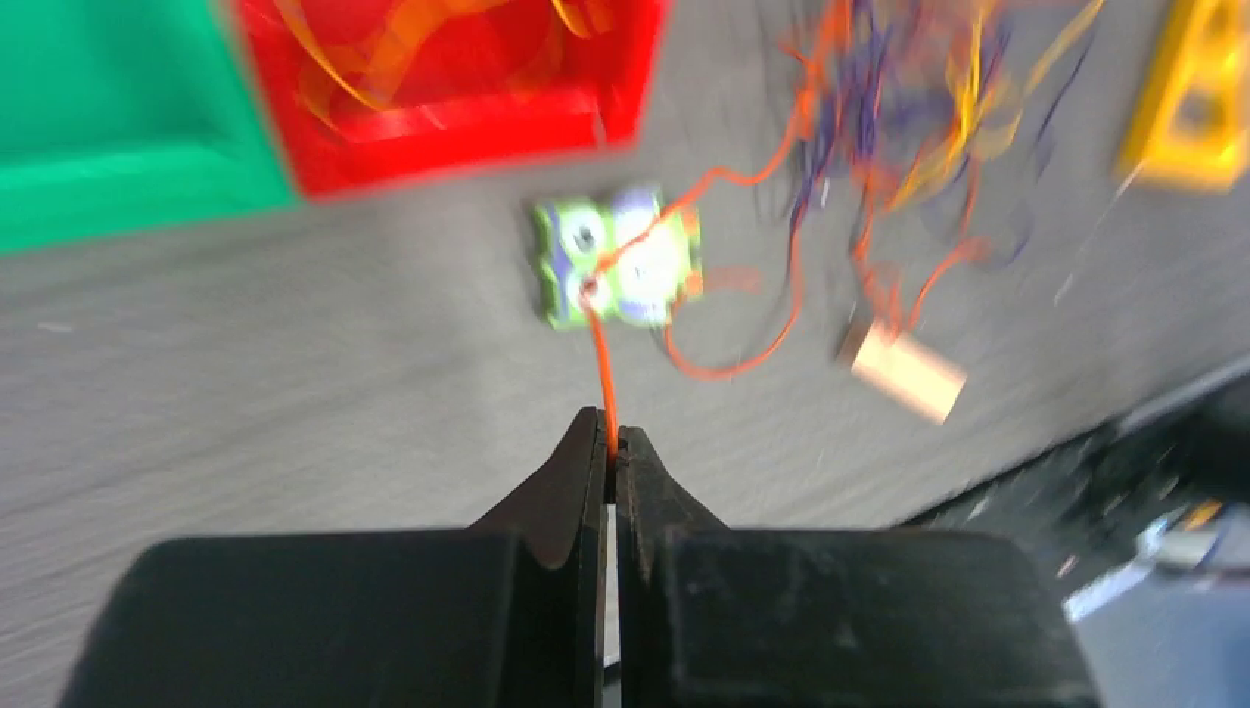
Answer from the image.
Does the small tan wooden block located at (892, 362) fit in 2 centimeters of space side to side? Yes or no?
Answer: no
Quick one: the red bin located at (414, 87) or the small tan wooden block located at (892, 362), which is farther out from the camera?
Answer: the small tan wooden block
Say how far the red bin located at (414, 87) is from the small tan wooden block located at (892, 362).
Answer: 25.7 centimeters
